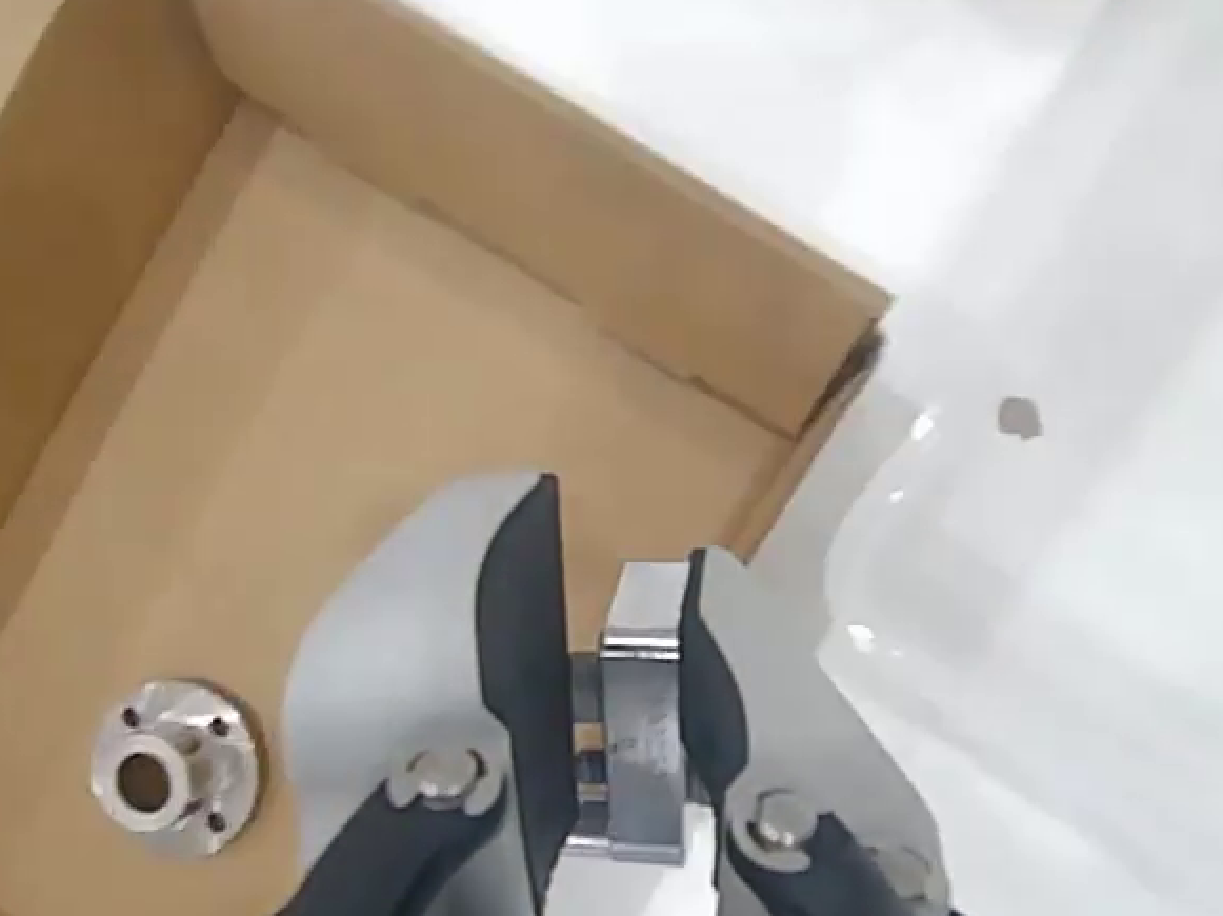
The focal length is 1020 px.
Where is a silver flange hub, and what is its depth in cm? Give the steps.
Location: (175, 767)
Endpoints: (101, 725), (261, 800)
Size in the image = √((261 - 101)² + (800 - 725)²) = 177 px
Physical size ≈ 5.5 cm
Depth = focal length × physical size / size in the image = 1020 × 5.5 / 177 = 31.7 cm
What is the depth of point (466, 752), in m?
0.094
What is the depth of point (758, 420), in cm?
28.8
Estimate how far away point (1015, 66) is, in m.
0.276
